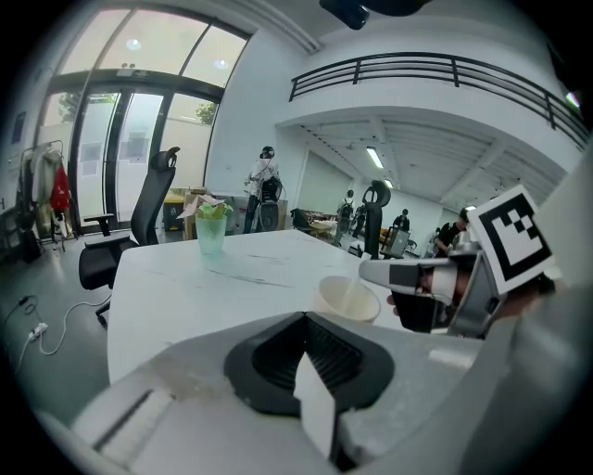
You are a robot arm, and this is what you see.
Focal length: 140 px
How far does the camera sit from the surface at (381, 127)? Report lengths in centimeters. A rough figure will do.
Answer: Around 179 centimeters.
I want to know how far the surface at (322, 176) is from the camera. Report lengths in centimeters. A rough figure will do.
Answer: 416 centimeters.
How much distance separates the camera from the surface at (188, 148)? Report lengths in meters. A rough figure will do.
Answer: Approximately 1.84 meters.
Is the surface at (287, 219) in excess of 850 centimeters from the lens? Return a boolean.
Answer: false
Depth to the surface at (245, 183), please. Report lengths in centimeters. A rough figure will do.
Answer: That's 234 centimeters.
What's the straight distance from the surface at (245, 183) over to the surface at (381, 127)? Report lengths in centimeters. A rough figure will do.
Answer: 259 centimeters
